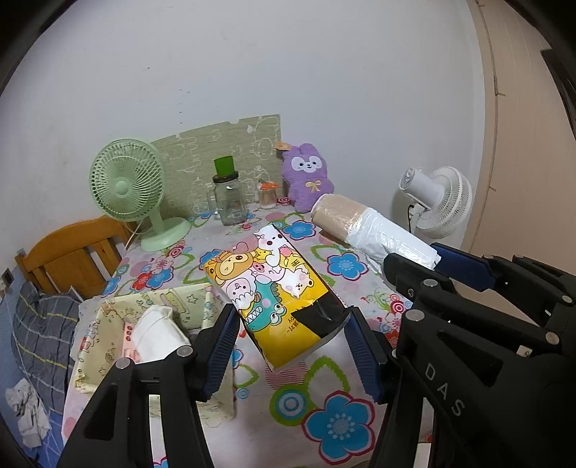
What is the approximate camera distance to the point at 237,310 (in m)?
0.105

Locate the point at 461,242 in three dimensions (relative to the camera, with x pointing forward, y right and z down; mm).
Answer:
(1075, 1061, -55)

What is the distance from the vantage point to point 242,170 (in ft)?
2.183

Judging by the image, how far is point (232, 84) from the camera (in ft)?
1.649

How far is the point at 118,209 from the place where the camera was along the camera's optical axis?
418mm

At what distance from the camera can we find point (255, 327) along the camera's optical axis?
0.097m

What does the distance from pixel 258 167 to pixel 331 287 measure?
0.477 metres

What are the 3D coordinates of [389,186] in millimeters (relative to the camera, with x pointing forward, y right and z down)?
(810, 402, -264)

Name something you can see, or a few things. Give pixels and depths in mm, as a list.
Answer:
- cartoon tissue pack (274, 287): 107 mm

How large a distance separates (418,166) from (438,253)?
87.5cm

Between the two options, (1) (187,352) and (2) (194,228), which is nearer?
(1) (187,352)

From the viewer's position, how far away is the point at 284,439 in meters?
0.183

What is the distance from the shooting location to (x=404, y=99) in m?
0.607

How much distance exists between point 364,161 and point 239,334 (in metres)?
0.710

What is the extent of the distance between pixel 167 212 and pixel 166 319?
55.6cm

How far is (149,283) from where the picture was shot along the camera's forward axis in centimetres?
42.8

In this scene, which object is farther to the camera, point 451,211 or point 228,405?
point 451,211
